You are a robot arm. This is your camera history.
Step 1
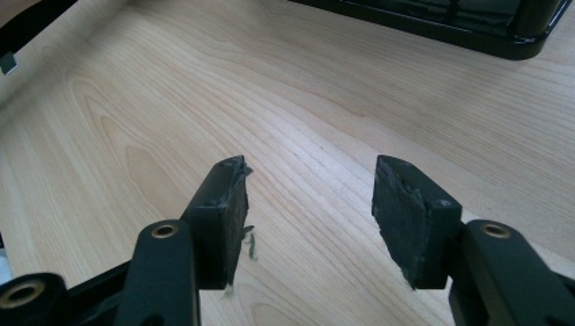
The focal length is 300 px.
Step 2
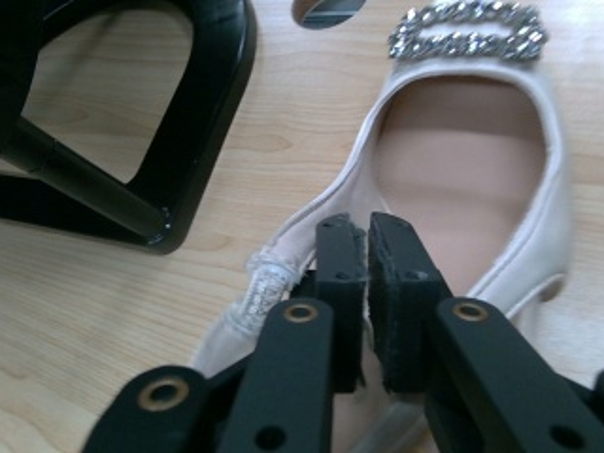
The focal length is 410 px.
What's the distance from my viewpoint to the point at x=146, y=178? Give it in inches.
8.8 inches.
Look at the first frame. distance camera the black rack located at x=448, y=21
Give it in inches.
7.5 inches.
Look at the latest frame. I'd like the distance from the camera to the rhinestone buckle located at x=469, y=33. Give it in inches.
5.8 inches.
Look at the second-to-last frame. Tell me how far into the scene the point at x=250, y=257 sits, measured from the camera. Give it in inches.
6.8 inches.
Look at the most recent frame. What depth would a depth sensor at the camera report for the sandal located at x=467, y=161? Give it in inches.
6.8 inches.
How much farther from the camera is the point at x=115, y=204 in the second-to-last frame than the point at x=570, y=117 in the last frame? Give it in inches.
2.3 inches.
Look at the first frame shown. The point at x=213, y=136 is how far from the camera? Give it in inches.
8.8 inches.
